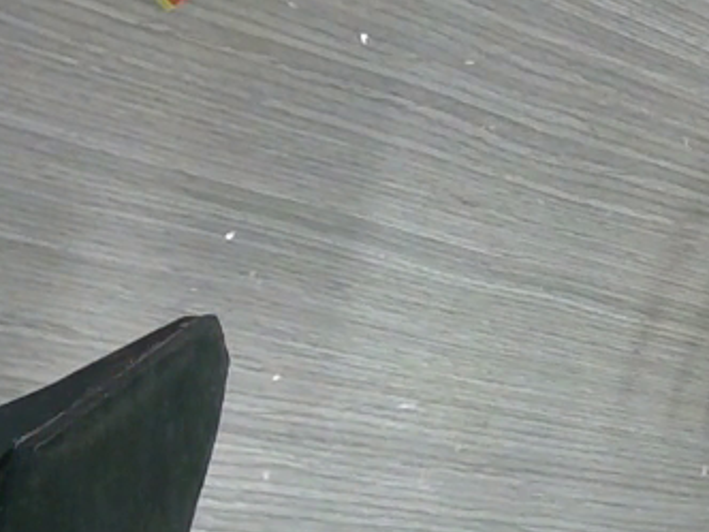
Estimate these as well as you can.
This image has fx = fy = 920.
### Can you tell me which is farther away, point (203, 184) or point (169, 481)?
point (203, 184)

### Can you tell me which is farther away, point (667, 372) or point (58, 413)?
point (667, 372)

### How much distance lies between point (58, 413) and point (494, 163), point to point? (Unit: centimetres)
21.9 cm

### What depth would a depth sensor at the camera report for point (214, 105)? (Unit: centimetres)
27.6 cm

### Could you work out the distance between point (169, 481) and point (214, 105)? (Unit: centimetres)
16.3 cm

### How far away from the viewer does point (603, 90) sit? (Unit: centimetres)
31.5 cm

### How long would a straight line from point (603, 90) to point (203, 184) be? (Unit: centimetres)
14.1 cm

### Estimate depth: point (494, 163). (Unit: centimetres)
30.5 cm

